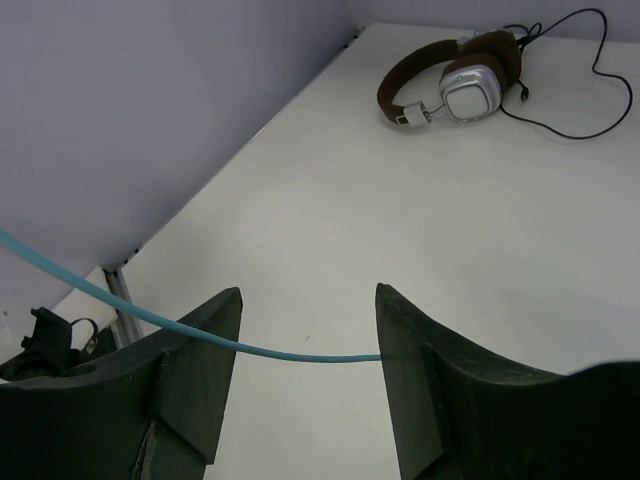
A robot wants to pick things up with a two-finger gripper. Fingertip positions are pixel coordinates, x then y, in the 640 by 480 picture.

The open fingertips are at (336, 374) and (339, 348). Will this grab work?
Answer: Yes

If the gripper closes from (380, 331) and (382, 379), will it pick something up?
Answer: No

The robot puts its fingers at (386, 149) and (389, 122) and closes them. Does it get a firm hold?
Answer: No

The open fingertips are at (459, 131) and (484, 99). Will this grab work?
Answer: No

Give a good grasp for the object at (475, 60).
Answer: [[419, 129], [434, 99]]

